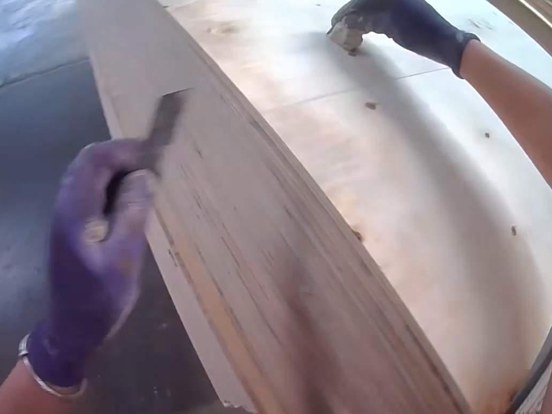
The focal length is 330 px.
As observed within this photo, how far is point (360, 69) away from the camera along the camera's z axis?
333 mm

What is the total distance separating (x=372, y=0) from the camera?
0.953 feet

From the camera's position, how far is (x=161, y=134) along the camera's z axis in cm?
19.2

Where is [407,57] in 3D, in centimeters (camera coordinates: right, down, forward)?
(17.5, -19.2, 37.5)

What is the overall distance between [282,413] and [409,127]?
48.4 cm

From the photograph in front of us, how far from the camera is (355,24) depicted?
326mm

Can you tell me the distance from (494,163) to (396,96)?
0.430 ft

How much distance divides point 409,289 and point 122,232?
7.17 inches

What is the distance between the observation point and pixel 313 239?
25.5 centimetres

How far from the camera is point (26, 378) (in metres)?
0.159

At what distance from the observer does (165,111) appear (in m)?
0.189

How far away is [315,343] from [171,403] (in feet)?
4.109

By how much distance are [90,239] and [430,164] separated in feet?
0.892

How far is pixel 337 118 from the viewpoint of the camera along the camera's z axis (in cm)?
27.5

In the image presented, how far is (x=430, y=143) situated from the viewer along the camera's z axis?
29.1cm

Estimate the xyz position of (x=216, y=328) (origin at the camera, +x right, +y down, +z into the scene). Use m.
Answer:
(-0.108, 0.229, 0.586)

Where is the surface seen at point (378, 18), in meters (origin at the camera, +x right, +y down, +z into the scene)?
(0.114, -0.201, 0.302)
